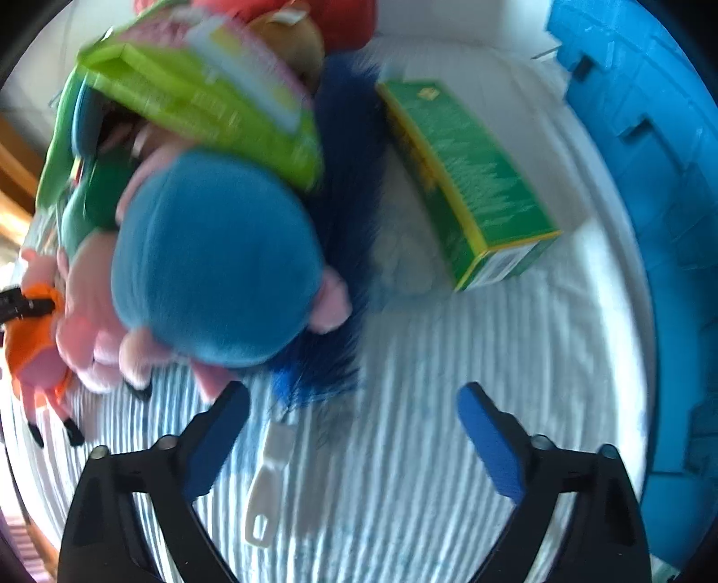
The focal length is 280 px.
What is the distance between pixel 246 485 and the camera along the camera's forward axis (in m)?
0.132

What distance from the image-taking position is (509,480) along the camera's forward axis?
0.205ft

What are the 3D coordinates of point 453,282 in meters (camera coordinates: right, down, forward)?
(0.058, -0.015, 0.155)

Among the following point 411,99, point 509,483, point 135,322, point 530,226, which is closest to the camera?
point 509,483

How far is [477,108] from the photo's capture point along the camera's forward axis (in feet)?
0.657

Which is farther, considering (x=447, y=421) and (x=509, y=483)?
(x=447, y=421)

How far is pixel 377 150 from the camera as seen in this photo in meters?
0.190

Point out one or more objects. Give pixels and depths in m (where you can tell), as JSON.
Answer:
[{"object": "green box", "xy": [466, 179], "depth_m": 0.132}, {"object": "blue-bodied plush toy", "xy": [215, 260]}, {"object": "white tag", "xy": [269, 484], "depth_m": 0.131}, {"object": "lime-green packet", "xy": [210, 98]}, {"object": "blue crate", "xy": [663, 179]}]

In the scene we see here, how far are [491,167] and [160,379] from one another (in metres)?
0.256

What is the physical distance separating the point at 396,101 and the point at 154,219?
0.584 ft

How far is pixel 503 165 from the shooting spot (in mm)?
136

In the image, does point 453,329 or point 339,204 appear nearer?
point 453,329

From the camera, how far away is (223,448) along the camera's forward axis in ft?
0.263

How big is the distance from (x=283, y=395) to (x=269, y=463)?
42 millimetres

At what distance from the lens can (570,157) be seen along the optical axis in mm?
174

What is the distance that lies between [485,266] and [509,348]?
1.96 inches

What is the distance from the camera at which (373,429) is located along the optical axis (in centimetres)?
13.7

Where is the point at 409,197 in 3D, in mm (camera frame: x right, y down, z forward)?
(37, -74, 175)
